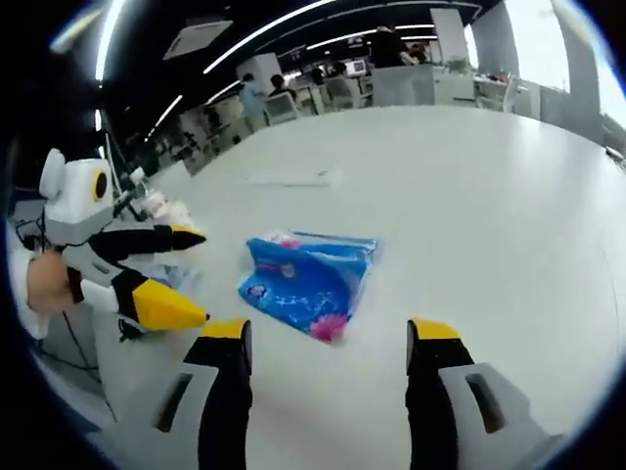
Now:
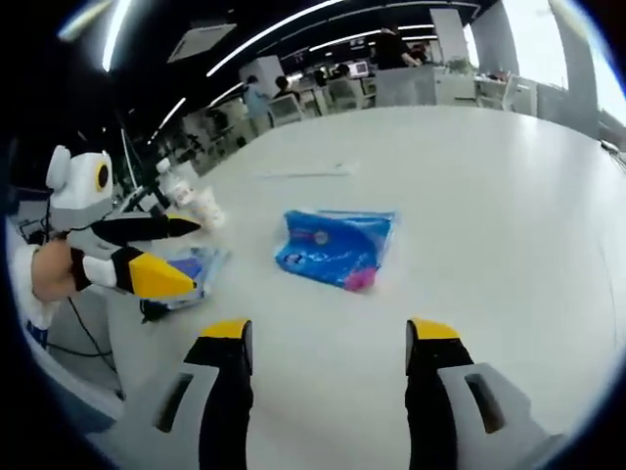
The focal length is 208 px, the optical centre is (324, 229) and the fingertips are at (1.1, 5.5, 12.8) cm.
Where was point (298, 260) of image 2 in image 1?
[263, 294]
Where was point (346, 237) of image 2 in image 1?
[315, 272]
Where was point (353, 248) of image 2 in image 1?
[323, 286]
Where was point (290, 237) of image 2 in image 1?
[255, 267]
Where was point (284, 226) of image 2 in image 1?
[248, 254]
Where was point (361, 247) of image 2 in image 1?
[331, 286]
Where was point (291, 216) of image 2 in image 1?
[254, 245]
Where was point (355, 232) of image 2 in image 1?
[325, 268]
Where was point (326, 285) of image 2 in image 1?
[290, 328]
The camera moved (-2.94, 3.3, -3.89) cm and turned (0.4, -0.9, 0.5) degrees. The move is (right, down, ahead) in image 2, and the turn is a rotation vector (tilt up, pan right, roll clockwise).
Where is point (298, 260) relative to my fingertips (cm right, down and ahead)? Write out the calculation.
In image 1: (263, 294)
Lens distortion: too large to triangulate
Estimated depth ≈ 24.0 cm
Right of the camera = (x − centre x) × depth ÷ focal length = (298 − 324) × 24.0 ÷ 208 = -3.0 cm
Down from the camera = (y − centre y) × depth ÷ focal length = (260 − 229) × 24.0 ÷ 208 = 3.6 cm
Offset = (right, down, depth) − fingertips = (-3.0, 3.6, 24.0) − (1.1, 5.5, 12.8) = (-4.1, -1.9, 11.2) cm
Between the fingers? no
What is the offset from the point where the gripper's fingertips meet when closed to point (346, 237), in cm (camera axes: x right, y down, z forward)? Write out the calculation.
In image 1: (315, 272)
Lens distortion: small
Without the rotation = (315, 272) rotated by (-0.4, 0.9, -0.5) degrees = (319, 274)
Shift in y = 274 − 237 = 37 px
Pixels from centre = 274 − 229 = 45 px
Depth = (focal length × move down − pixels from centre × move ahead) ÷ shift = (208 × 3.3 − 45 × (-3.89)) ÷ 37 = (686.4 − (-175.05)) ÷ 37 = 861.45 ÷ 37 = 23.3 cm
Right of the camera = (x − centre x) × depth ÷ focal length = (346 − 324) × 23.3 ÷ 208 = 2.5 cm
Down from the camera = (y − centre y) × depth ÷ focal length = (237 − 229) × 23.3 ÷ 208 = 0.9 cm
Offset = (right, down, depth) − fingertips = (2.5, 0.9, 23.3) − (1.1, 5.5, 12.8) = (1.4, -4.6, 10.5) cm
Between the fingers? no
